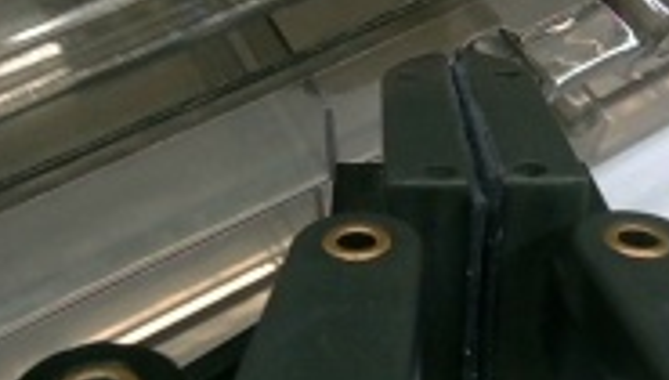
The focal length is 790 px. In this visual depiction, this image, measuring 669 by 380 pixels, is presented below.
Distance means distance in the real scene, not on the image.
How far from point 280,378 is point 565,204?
38mm

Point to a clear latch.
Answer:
(638,9)

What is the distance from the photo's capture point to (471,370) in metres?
0.088

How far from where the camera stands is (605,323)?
0.230 feet

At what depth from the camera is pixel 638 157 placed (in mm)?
200

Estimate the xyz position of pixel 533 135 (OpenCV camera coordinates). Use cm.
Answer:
(2.3, -0.6, 8.9)

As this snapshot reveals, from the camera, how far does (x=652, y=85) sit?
0.583 ft

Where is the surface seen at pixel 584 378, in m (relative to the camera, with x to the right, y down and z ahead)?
(0.025, 0.019, 0.079)

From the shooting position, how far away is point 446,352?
8.7 cm

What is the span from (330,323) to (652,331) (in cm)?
2.7

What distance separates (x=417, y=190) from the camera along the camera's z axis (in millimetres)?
83

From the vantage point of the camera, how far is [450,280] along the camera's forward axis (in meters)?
0.086

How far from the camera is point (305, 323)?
67 mm
